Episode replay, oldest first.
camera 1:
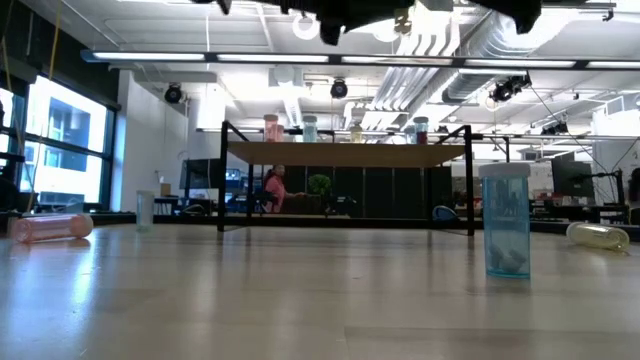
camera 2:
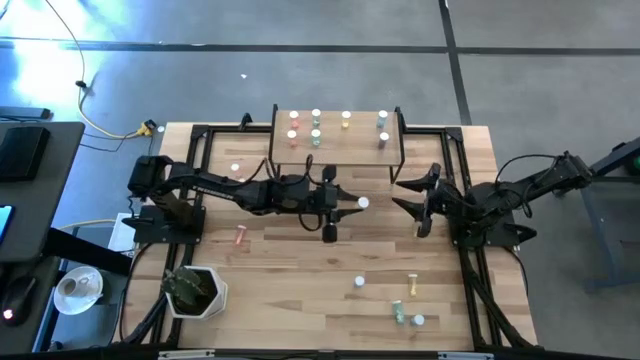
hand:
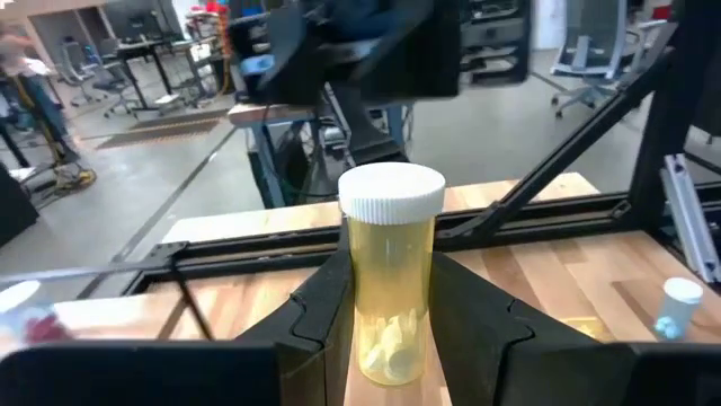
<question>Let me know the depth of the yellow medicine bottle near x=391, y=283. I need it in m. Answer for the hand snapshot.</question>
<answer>Seen from the camera, the yellow medicine bottle near x=391, y=283 lies at a depth of 0.10 m.</answer>
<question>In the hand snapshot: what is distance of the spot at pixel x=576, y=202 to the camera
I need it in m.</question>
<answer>The depth of the spot at pixel x=576, y=202 is 0.53 m.</answer>
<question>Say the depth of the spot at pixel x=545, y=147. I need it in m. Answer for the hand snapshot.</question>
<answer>The spot at pixel x=545, y=147 is at a depth of 2.61 m.</answer>
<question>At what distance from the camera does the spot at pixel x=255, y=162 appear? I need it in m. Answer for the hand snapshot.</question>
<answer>The range from the camera to the spot at pixel x=255, y=162 is 1.87 m.</answer>
